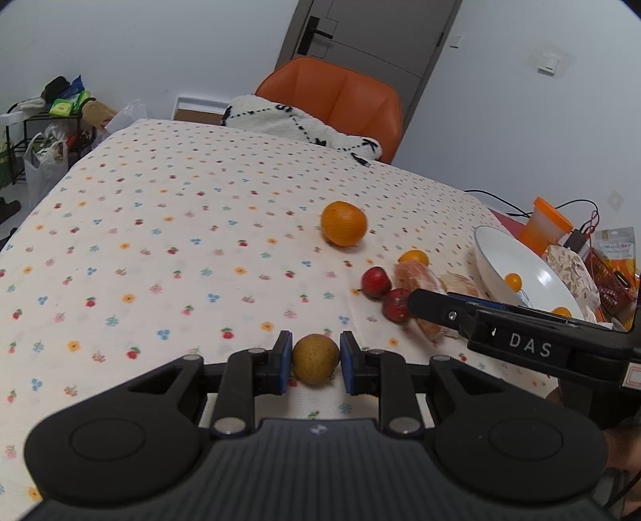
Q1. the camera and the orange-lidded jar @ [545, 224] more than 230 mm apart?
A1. yes

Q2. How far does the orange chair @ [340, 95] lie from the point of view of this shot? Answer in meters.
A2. It's about 0.856 m away.

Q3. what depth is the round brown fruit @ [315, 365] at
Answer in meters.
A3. Approximately 0.144 m.

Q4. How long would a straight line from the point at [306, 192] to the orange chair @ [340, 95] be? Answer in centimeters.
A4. roughly 71.0 cm

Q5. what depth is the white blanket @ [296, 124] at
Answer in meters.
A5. That's 0.772 m.

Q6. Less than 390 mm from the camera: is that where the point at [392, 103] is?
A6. no

